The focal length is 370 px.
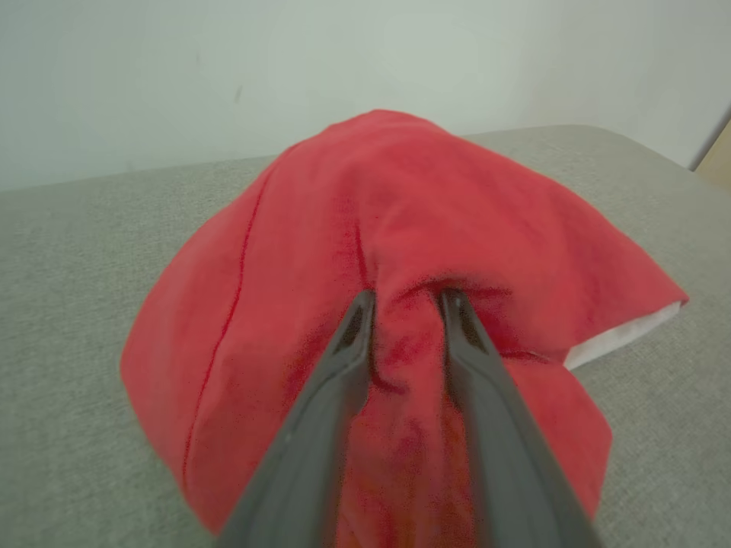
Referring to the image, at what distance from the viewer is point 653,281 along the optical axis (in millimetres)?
143

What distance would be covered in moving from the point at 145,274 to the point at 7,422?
7.8 cm

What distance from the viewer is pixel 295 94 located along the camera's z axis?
452 mm

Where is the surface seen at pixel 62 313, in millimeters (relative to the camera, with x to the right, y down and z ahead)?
(-129, 17, 167)

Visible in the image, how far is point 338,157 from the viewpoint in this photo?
0.125 meters

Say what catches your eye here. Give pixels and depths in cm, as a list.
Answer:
- garment [449, 189]: 11.8 cm

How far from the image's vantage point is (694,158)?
94.0 cm

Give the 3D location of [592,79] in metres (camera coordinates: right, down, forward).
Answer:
(0.402, -0.346, 0.622)

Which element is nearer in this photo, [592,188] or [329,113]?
[592,188]

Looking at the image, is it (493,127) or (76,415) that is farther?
(493,127)

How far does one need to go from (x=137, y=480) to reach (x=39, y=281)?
113 mm

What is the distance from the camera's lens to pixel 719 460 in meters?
0.145

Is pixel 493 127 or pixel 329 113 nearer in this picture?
pixel 329 113

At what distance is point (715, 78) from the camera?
765 mm

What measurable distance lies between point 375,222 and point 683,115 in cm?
107.5

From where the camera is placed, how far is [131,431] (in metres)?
0.133

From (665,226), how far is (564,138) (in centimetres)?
18.8

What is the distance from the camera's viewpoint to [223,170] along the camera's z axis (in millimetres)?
278
